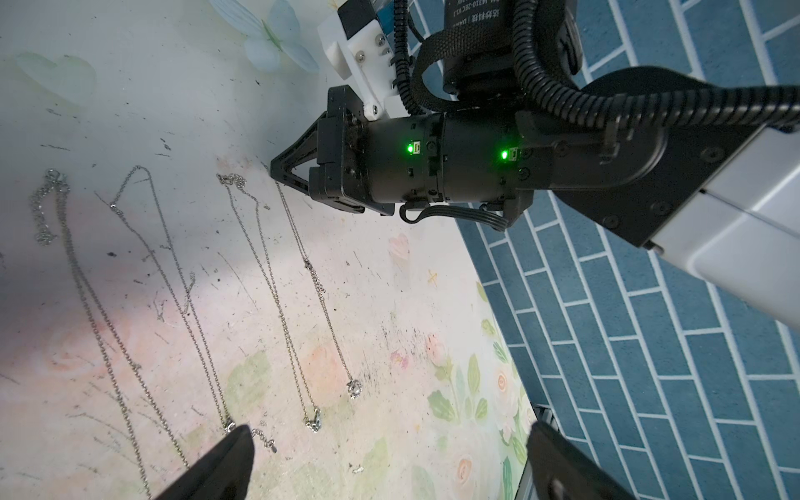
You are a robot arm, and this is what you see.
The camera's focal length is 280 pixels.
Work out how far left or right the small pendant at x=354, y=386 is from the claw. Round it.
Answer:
Just about 3 cm left.
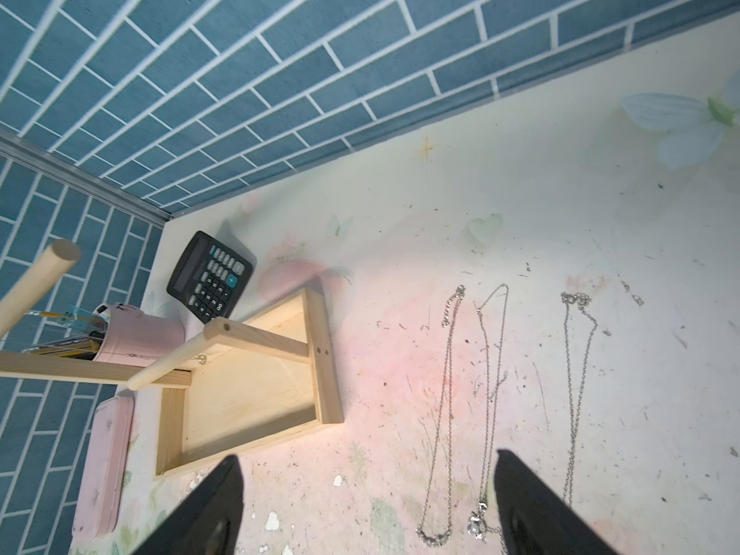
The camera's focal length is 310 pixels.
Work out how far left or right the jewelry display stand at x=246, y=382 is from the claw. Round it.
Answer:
Just about 16 cm left.
